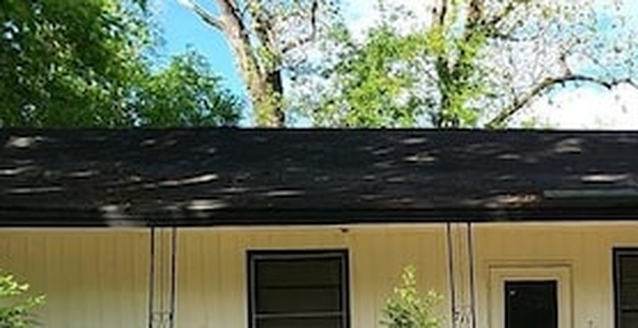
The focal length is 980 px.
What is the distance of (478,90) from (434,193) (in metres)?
12.2

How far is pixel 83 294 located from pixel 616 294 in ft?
18.3

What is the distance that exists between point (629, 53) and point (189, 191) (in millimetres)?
14905

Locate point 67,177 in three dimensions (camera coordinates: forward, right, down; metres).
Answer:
(10.67, -2.64, 0.15)

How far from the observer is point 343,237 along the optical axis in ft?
33.3

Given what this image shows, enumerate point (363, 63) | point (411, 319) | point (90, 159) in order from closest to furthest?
point (411, 319) → point (90, 159) → point (363, 63)

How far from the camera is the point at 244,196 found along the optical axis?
31.8ft

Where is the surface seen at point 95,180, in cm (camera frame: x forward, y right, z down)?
(1056, -234, 17)

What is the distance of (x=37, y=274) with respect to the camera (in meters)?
10.2

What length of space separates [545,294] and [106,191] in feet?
15.3

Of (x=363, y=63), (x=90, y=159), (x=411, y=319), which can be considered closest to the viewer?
(x=411, y=319)

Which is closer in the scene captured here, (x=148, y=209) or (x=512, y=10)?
(x=148, y=209)

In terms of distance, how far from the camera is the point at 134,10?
2600 cm

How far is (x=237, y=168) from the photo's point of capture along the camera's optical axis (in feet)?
36.5

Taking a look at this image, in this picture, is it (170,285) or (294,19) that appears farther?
(294,19)

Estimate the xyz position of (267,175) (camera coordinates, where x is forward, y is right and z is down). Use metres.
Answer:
(10.72, -0.55, 0.13)

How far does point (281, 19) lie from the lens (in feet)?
79.5

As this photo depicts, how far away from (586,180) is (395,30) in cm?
1279

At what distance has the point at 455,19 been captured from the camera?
2248 centimetres

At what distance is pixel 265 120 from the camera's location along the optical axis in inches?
905

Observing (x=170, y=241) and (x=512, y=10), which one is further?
(x=512, y=10)

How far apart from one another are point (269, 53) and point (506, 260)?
45.3 ft

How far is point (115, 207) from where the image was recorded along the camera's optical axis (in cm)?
924
